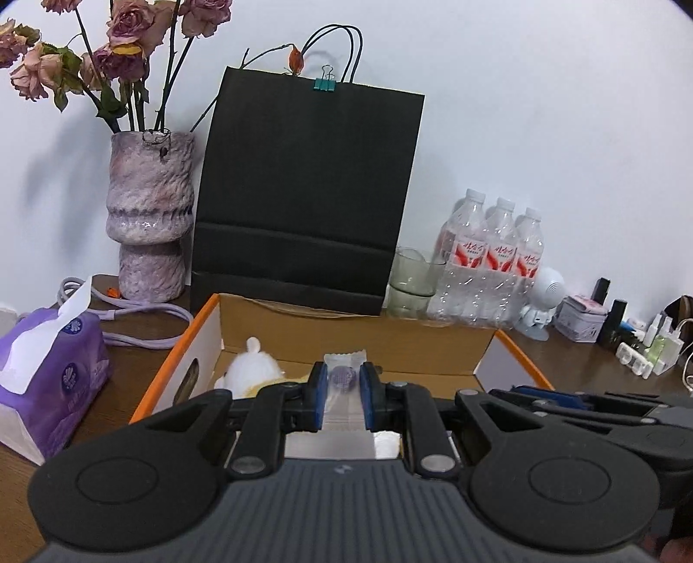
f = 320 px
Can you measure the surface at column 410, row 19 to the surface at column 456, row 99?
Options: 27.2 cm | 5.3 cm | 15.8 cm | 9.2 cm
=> 15.8 cm
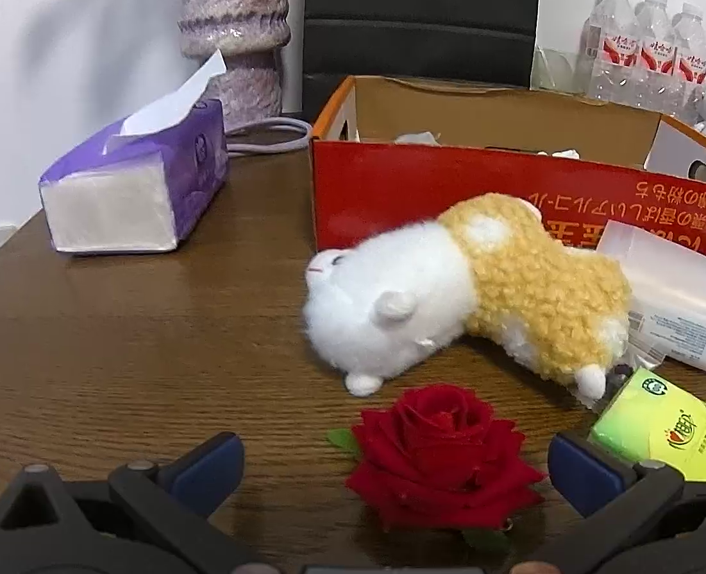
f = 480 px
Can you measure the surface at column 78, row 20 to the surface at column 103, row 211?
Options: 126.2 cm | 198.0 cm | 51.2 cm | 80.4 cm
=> 51.2 cm
